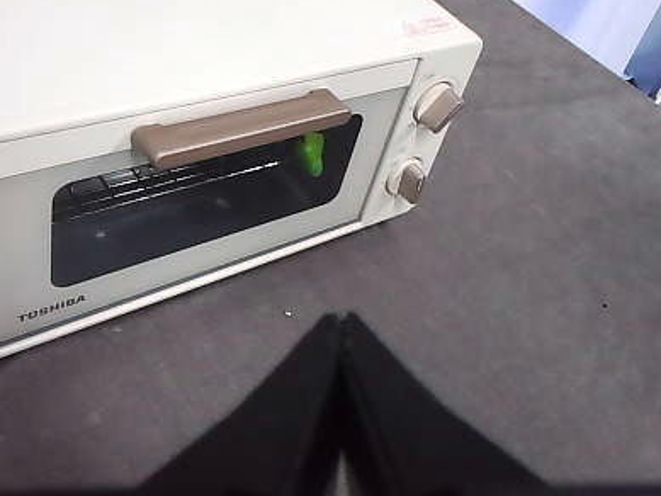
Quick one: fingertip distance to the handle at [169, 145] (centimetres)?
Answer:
30.5 cm
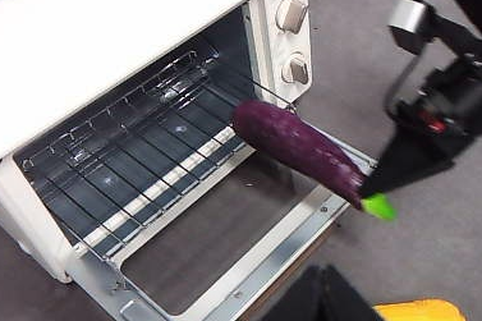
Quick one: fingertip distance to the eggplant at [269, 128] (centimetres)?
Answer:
42.1 cm
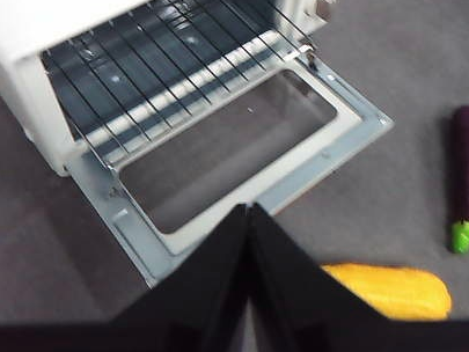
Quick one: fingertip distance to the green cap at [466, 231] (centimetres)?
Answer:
44.0 cm
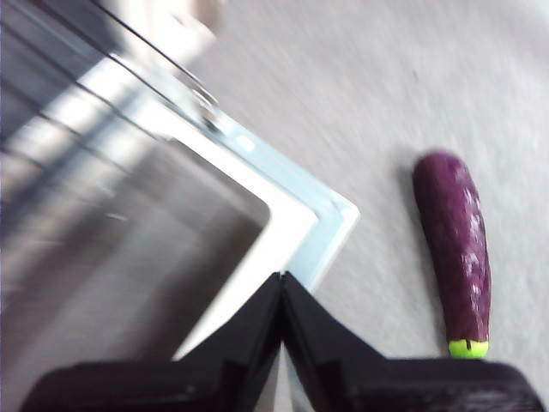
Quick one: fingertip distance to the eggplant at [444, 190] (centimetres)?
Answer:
21.4 cm
